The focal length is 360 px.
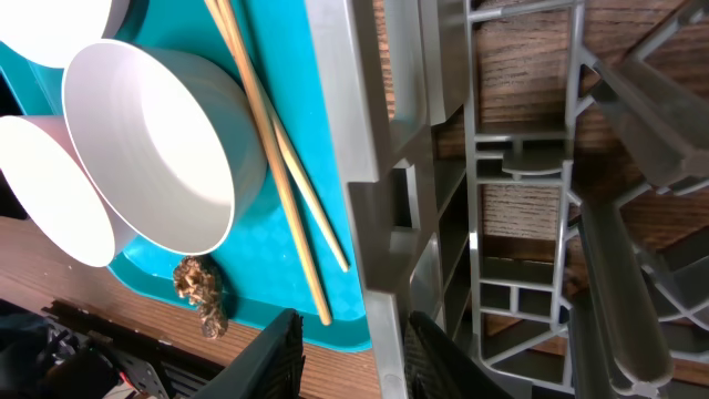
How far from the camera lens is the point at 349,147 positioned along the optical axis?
0.064 m

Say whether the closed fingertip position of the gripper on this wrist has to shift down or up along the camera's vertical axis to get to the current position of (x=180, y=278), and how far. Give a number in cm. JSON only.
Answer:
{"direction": "down", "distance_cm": 2.8}

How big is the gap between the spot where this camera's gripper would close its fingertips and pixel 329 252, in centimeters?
13.2

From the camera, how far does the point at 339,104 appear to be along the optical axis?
2.40 inches

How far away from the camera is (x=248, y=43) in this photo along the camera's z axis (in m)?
0.183

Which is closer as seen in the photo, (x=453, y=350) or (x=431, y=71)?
(x=453, y=350)

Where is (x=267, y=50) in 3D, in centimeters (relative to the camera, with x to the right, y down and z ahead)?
(-4.2, -7.4, 18.0)

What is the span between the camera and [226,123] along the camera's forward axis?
16.5cm

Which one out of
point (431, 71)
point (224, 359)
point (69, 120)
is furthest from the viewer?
point (224, 359)

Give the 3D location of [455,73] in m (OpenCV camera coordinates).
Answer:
(0.032, -0.037, 0.108)

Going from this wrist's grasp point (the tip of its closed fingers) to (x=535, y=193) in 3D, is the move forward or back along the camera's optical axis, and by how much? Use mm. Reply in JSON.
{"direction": "forward", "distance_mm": 55}

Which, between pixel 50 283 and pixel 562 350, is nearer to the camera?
pixel 562 350

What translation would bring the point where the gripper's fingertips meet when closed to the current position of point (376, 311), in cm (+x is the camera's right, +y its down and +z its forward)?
(0.6, -1.0, -1.6)

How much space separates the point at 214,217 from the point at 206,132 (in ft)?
0.174

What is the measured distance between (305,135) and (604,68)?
13.3 cm

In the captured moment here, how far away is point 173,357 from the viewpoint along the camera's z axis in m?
0.401

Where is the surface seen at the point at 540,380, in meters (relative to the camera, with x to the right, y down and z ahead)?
(0.092, 0.089, 0.174)

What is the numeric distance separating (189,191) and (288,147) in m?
0.088

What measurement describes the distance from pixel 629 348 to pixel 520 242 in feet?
0.292

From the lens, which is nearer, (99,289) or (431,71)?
(431,71)

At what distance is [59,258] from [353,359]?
0.407m

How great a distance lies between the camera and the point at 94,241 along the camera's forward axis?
0.266 metres

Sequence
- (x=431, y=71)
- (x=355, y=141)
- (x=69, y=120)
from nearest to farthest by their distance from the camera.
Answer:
(x=355, y=141), (x=431, y=71), (x=69, y=120)

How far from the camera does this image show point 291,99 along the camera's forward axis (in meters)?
0.187

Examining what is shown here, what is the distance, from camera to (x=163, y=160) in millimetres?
237

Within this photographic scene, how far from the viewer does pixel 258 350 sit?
70mm

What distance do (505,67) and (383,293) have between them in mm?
106
